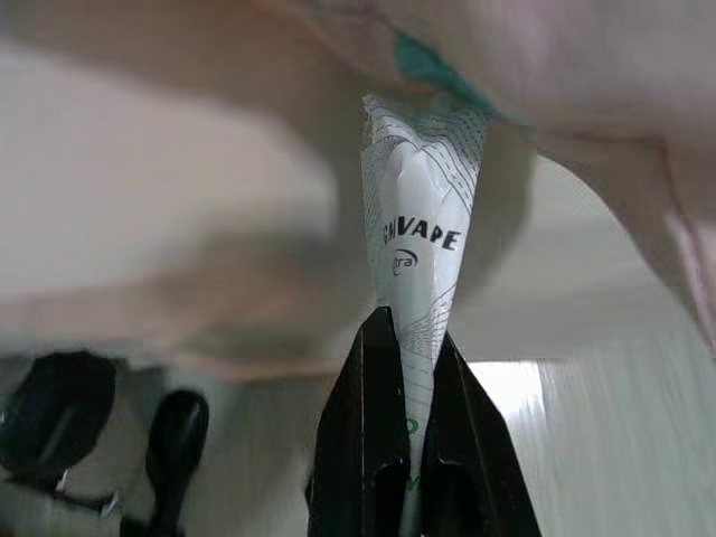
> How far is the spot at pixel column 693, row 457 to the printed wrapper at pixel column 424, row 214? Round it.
approx. 27 inches
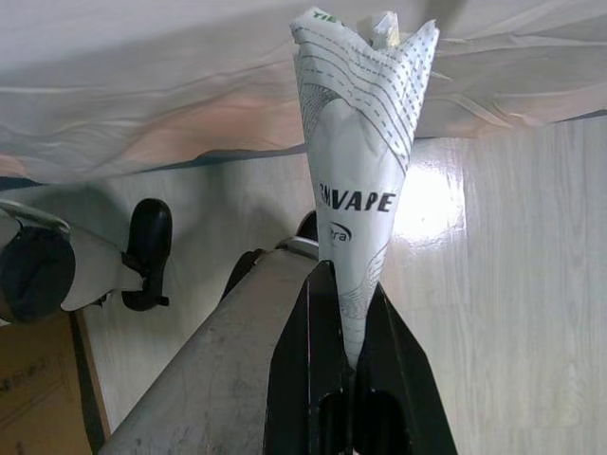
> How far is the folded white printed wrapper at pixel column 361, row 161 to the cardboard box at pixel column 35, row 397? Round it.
approx. 28 inches
